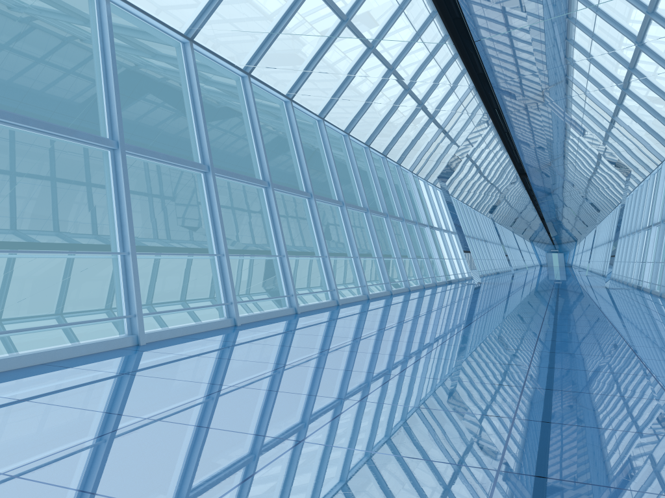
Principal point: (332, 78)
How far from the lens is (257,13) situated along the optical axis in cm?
743

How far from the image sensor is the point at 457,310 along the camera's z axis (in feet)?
34.2

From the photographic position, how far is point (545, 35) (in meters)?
7.15

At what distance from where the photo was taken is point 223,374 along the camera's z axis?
452 centimetres

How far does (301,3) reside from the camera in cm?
672

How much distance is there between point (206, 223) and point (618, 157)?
1179 inches

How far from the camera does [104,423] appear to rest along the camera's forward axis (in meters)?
3.17

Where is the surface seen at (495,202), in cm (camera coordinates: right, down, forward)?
(909, 696, 3062)

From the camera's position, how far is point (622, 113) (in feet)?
39.4

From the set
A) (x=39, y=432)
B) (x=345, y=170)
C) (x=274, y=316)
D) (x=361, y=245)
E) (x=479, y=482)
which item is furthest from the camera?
(x=345, y=170)

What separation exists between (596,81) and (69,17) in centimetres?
5471

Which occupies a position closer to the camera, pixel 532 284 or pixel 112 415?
pixel 112 415

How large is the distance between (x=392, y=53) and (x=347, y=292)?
2407 centimetres

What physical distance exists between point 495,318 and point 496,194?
17769mm

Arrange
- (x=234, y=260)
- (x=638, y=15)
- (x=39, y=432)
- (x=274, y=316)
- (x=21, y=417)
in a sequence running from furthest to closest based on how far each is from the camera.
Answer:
(x=234, y=260)
(x=274, y=316)
(x=638, y=15)
(x=21, y=417)
(x=39, y=432)

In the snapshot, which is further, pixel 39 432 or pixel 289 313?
pixel 289 313

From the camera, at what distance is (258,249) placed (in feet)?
115

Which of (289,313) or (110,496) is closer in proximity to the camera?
(110,496)

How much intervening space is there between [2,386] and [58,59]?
55149mm

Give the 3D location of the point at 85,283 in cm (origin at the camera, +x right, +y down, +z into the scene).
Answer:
(-2025, 1683, 4506)

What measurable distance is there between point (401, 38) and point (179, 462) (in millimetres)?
5443

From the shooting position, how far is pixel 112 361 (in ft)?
16.3

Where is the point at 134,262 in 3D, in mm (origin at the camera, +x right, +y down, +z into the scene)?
(-2251, 2102, 6260)
